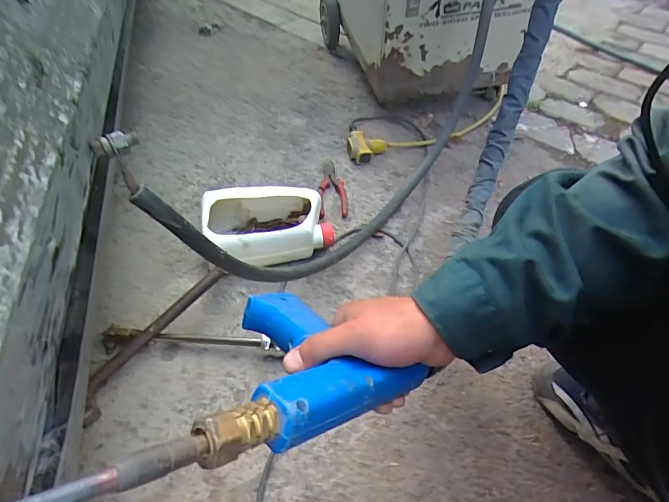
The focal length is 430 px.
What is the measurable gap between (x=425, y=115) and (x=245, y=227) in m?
0.566

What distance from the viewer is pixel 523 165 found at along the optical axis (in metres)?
1.011

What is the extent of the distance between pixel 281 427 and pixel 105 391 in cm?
52.0

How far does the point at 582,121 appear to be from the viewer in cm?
109.6

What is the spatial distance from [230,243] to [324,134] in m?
0.458

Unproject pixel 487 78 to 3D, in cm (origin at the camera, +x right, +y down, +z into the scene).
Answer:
(36.4, -41.0, 102.1)

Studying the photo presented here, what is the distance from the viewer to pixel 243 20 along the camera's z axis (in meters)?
1.506

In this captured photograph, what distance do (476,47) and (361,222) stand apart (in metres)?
0.406

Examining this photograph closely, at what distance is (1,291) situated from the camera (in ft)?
0.760

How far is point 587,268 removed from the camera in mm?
321

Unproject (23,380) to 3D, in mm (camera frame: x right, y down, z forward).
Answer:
(-177, 74, 244)

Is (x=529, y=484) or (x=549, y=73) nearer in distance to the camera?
(x=529, y=484)

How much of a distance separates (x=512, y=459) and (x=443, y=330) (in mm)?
387

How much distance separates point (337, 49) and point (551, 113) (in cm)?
64.5

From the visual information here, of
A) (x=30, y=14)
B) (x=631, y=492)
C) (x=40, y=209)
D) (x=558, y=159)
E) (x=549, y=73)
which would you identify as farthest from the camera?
(x=549, y=73)

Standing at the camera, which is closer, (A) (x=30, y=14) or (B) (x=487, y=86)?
(A) (x=30, y=14)

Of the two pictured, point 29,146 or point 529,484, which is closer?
point 29,146

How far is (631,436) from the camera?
0.374 meters

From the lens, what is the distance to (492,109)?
44.05 inches

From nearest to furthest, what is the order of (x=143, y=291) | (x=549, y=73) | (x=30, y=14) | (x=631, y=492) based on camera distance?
(x=30, y=14)
(x=631, y=492)
(x=143, y=291)
(x=549, y=73)

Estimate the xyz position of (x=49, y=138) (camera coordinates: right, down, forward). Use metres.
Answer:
(-0.216, -0.085, 0.325)

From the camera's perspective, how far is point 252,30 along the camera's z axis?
4.820ft

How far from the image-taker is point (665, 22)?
4.753 feet
